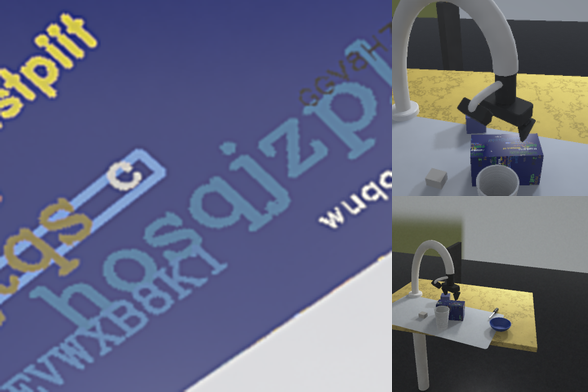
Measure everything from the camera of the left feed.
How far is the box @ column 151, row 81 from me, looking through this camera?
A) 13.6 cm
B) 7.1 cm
A
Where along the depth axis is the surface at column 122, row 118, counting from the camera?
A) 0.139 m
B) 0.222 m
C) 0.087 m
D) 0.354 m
A
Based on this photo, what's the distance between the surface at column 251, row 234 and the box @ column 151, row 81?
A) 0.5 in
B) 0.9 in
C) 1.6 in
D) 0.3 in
B
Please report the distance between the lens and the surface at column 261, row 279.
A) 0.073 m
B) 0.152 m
B
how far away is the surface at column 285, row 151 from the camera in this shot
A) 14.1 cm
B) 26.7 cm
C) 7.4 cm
A
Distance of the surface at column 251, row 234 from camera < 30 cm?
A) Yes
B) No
A
